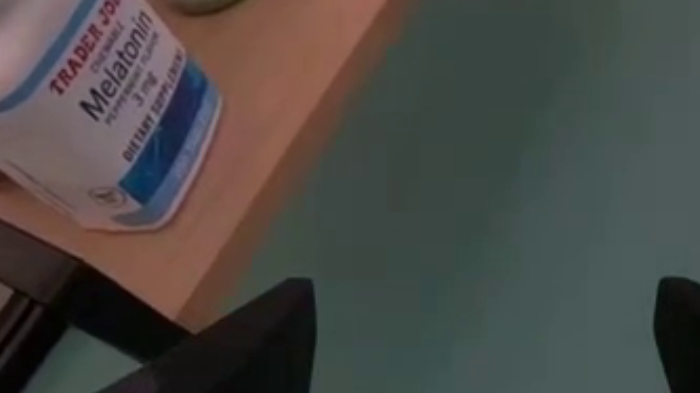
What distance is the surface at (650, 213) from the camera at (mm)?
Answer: 287
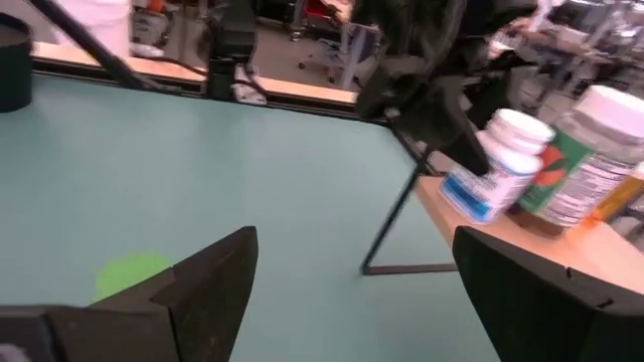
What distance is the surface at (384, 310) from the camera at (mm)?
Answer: 350
